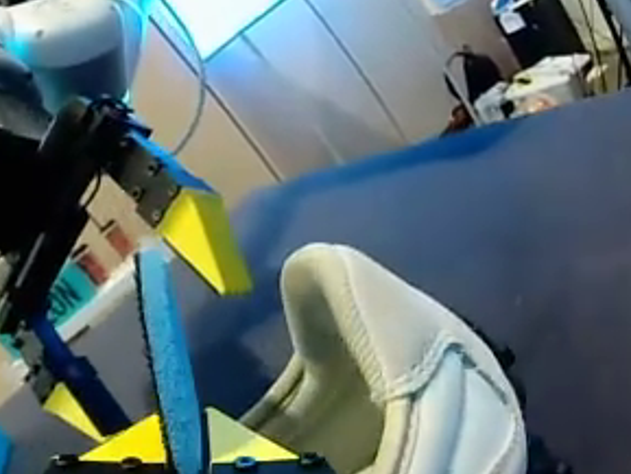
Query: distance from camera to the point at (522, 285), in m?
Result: 0.243 m
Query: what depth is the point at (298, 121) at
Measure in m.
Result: 2.334 m
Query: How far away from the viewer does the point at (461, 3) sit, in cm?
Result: 251.7 cm
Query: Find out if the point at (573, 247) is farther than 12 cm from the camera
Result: Yes
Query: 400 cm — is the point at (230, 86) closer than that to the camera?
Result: Yes
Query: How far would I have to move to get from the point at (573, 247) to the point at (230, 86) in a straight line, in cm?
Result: 215.0 cm
